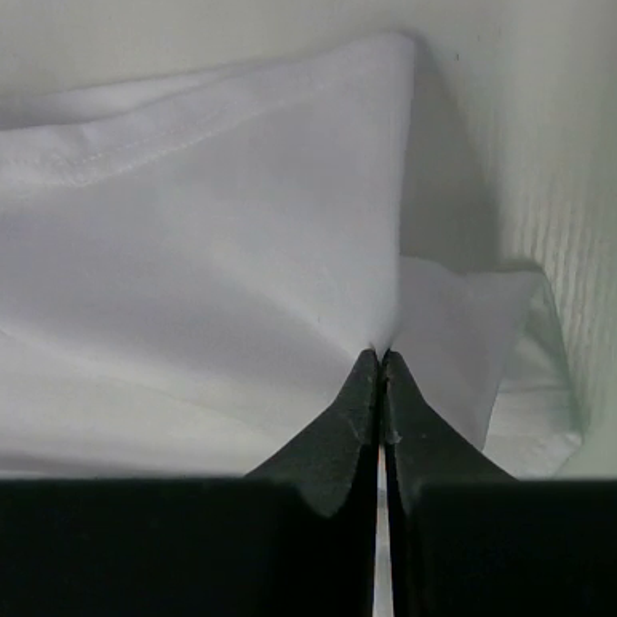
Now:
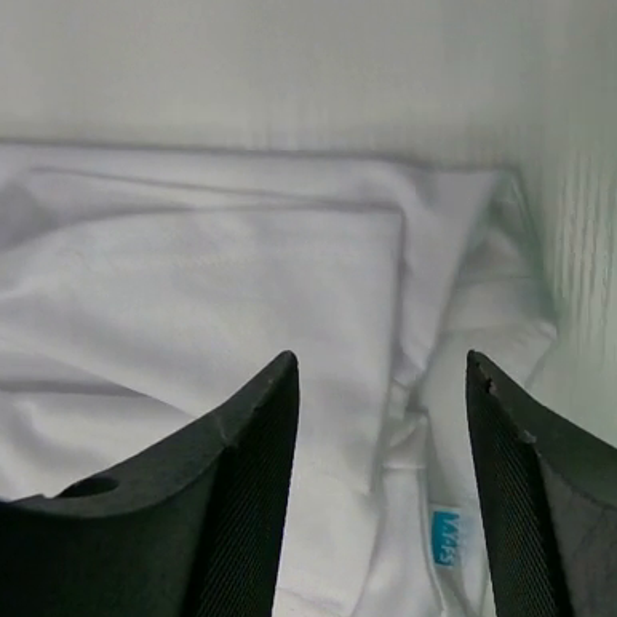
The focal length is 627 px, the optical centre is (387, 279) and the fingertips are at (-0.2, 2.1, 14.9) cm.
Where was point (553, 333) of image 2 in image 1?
[578, 441]
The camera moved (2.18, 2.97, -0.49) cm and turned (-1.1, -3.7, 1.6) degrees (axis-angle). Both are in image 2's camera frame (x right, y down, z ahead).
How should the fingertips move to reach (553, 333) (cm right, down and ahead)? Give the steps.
Match in image 1: (578, 441)
Lens distortion: small
With the camera's turn undone = (578, 441) rotated by (1.1, 3.7, -1.6) degrees = (627, 426)
Disparity in y = 426 - 333 = 93 px
Pixels from centre = 426 - 279 = 147 px
Depth = (focal length * move down - pixels from centre * move ahead) / disparity = (627 * 2.97 - 147 * (-0.49)) / 93 = (1862.19 - (-72.03)) / 93 = 1934.22 / 93 = 20.8 cm
Right of the camera = (x - centre x) * depth / focal length = (553 - 387) * 20.8 / 627 = 5.5 cm
Down from the camera = (y - centre y) * depth / focal length = (333 - 279) * 20.8 / 627 = 1.8 cm
Offset = (right, down, depth) - fingertips = (5.5, 1.8, 20.8) - (-0.2, 2.1, 14.9) = (5.7, -0.3, 5.9) cm
Would the fingertips close on that exact spot? no
